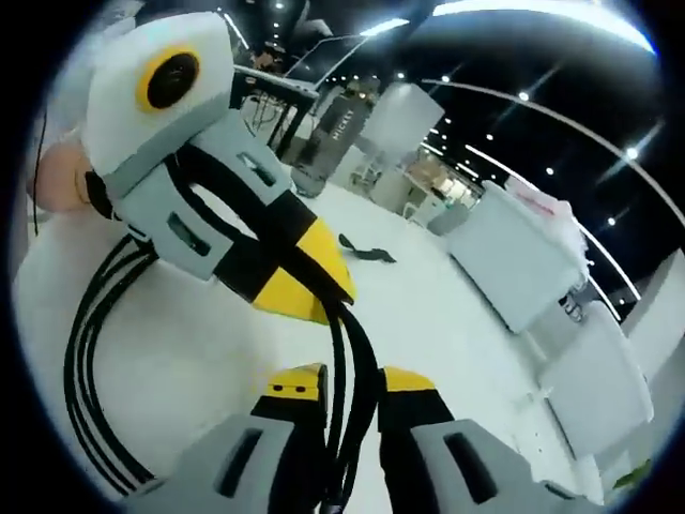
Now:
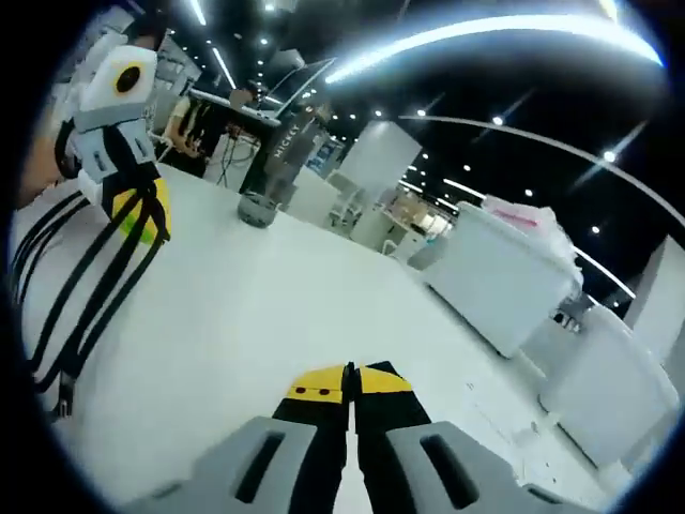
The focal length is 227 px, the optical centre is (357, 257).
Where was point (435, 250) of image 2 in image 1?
[454, 217]
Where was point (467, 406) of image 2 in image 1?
[480, 369]
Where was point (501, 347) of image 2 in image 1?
[510, 322]
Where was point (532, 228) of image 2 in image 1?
[549, 216]
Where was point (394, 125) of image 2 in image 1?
[416, 88]
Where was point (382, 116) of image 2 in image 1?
[405, 78]
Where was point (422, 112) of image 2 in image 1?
[446, 78]
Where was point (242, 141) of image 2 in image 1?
[266, 104]
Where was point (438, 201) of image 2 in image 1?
[458, 166]
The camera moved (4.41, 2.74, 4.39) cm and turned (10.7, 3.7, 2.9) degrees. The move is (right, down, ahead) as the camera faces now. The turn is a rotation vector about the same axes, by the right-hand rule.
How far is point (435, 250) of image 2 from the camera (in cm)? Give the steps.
Same point in image 1: (454, 217)
Lens distortion: small
Corrected for the turn = (454, 217) rotated by (-10.7, -3.7, -2.9) degrees = (435, 256)
Parallax in y = 256 − 250 = 6 px, too small to triangulate
Depth by eye ≈ 187.2 cm
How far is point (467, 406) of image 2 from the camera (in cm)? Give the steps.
Same point in image 1: (480, 369)
Lens distortion: too large to triangulate
Depth by eye ≈ 21.2 cm
